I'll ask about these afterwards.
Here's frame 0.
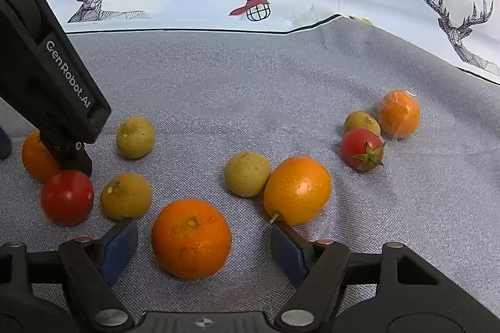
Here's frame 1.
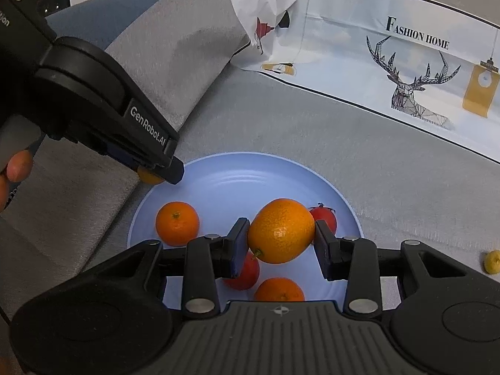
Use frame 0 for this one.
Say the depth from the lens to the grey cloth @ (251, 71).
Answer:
0.271 meters
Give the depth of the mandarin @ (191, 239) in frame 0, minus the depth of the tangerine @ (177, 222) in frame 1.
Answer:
-0.077 meters
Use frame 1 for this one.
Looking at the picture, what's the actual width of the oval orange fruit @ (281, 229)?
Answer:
0.033 meters
